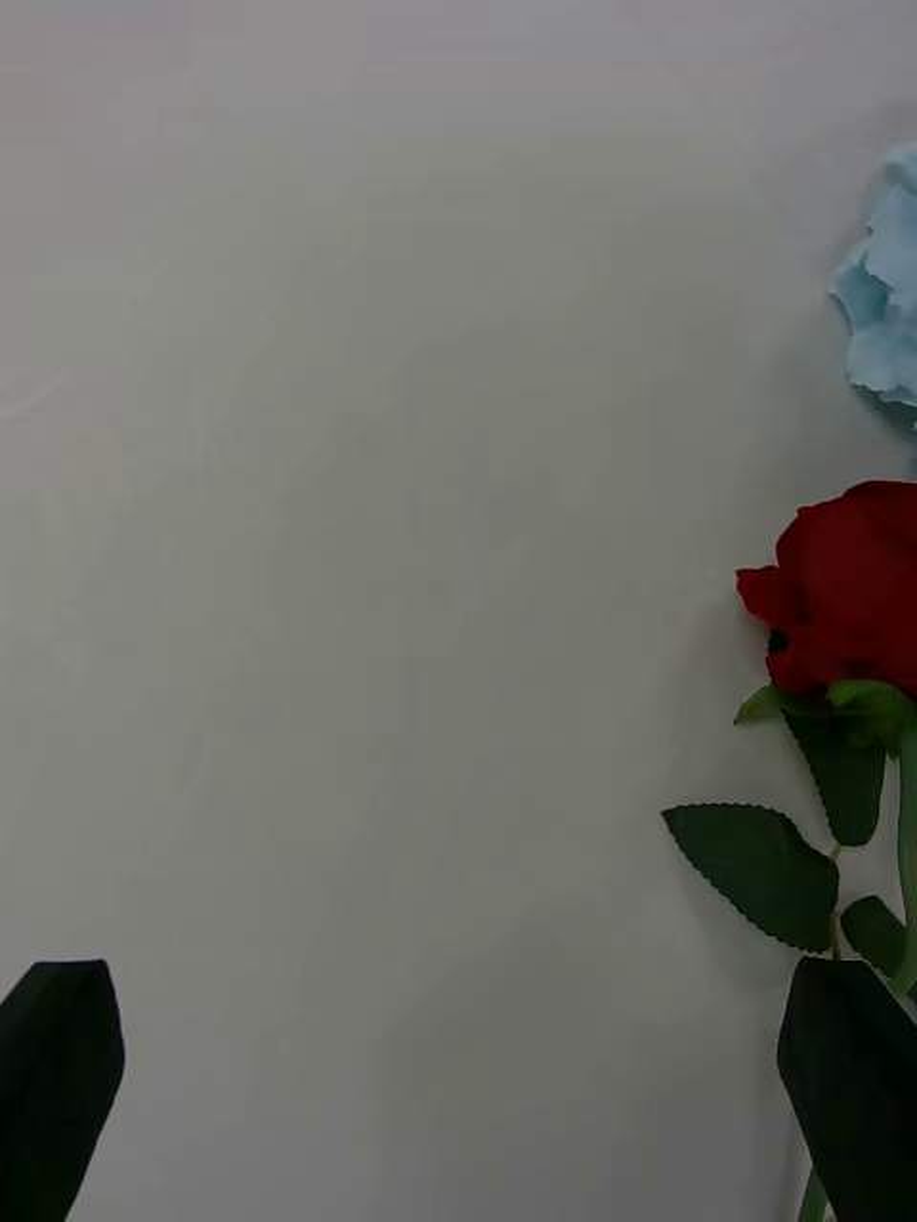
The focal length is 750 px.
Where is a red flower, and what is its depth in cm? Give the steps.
Location: (845, 587)
Edges: (827, 503), (827, 686)
Span in the image = 686 − 503 = 183 px
Actual span ≈ 4.8 cm
Depth = focal length × actual span / span in the image = 750 × 4.8 / 183 = 19.7 cm
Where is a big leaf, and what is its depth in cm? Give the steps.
Location: (765, 867)
Edges: (703, 804), (830, 931)
Span in the image = √((830 − 703)² + (931 − 804)²) = 180 px
Actual span ≈ 4.9 cm
Depth = focal length × actual span / span in the image = 750 × 4.9 / 180 = 20.4 cm
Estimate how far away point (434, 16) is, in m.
0.270
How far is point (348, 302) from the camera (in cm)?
24.9
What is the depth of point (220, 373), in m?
0.243
